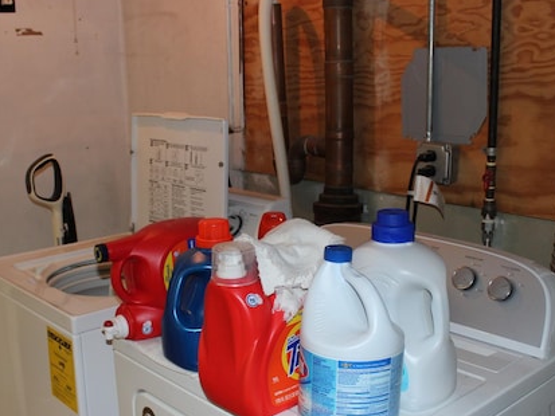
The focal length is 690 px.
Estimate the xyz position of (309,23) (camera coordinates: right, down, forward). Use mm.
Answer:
(99, -574, 2148)

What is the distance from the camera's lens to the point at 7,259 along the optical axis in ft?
6.32

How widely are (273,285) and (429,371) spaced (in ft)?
0.90

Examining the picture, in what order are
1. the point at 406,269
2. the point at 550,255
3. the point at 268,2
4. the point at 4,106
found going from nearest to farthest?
the point at 406,269 → the point at 550,255 → the point at 268,2 → the point at 4,106

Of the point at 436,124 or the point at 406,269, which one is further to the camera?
the point at 436,124

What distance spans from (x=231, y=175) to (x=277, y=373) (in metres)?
1.54

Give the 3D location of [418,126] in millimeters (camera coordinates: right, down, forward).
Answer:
(380, -219, 1877)

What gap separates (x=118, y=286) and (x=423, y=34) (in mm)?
1037

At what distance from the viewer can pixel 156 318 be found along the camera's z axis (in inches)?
52.7

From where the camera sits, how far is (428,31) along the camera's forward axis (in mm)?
1817

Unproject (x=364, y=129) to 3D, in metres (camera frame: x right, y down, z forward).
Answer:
(0.26, -0.23, 2.04)

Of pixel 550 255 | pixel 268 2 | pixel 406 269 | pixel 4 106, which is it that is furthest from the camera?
pixel 4 106

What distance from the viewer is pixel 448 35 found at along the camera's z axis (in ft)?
5.85

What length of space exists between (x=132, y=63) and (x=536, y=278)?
80.9 inches

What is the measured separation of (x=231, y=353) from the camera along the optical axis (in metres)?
1.04

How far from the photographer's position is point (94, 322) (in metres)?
1.51

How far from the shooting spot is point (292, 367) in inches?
42.4

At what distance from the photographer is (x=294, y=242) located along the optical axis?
1.15 meters

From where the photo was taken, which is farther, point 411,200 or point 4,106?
point 4,106

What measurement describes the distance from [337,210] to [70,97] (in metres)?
1.36

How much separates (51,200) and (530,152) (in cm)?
147

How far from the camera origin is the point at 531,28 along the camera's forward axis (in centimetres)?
162

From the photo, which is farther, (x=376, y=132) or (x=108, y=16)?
(x=108, y=16)
